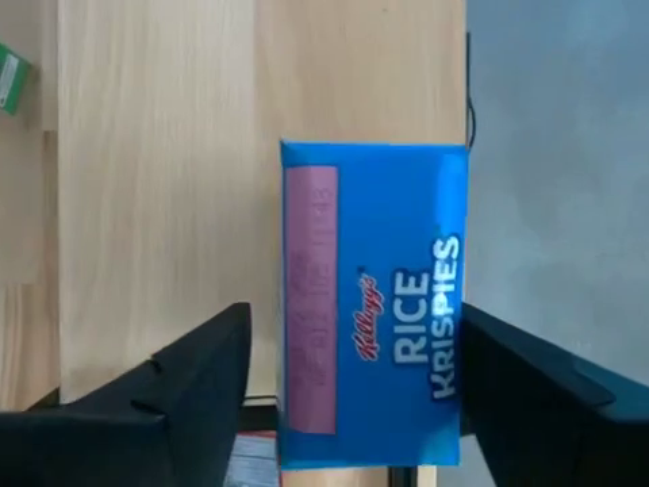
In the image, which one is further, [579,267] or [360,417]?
[579,267]

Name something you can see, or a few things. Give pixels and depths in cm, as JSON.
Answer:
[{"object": "blue box", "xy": [373, 305], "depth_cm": 8.4}]

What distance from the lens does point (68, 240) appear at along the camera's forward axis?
0.197 meters

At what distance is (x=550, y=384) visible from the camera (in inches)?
2.58

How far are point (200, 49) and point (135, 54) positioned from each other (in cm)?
3.0

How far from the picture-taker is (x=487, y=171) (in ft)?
4.285

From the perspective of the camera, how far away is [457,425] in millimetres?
89

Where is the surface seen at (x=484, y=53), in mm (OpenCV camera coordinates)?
(473, -562, 1305)

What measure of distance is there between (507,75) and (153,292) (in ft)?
4.529

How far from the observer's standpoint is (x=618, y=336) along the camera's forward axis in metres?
1.376

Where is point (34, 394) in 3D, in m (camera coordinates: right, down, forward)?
(-0.225, 0.117, 0.328)

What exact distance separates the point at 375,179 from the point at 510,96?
4.634ft

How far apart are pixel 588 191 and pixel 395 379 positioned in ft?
4.962

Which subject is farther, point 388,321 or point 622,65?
point 622,65

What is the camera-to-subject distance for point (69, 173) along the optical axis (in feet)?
0.643

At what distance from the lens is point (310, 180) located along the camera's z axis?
0.083 meters

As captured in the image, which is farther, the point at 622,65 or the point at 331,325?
the point at 622,65

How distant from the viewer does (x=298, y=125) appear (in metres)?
0.212
